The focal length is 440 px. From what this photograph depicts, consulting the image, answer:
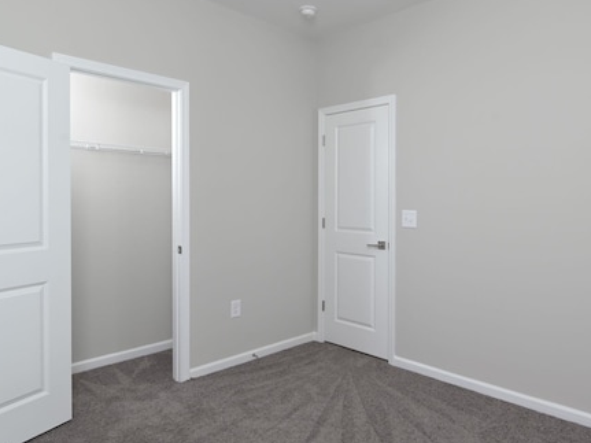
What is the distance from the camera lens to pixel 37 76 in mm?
2464

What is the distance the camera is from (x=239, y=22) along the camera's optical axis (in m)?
3.51

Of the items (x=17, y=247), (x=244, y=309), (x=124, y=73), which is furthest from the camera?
(x=244, y=309)

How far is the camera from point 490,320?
2.89m

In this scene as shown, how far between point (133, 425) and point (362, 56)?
309cm

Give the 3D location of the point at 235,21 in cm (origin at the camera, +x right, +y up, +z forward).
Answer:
(-46, 156, 349)

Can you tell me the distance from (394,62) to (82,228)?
2.71m

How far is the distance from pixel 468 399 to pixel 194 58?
119 inches

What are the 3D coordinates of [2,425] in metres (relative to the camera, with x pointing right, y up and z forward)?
(-1.45, -1.02, 2.37)

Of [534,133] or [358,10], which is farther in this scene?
[358,10]

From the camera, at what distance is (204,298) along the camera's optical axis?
133 inches

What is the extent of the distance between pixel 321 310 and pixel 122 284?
170cm

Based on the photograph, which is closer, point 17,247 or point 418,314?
point 17,247

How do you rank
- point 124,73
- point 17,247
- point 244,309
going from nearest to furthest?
point 17,247
point 124,73
point 244,309

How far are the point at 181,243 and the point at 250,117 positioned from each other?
1149mm

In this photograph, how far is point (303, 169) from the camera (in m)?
4.02

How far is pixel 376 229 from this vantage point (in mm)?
3592

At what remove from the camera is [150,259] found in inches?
154

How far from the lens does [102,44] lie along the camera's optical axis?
286cm

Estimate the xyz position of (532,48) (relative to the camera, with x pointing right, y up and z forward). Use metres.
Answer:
(1.48, 1.08, 2.64)

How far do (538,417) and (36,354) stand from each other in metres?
2.86

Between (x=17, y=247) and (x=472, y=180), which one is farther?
(x=472, y=180)

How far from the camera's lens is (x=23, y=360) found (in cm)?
246
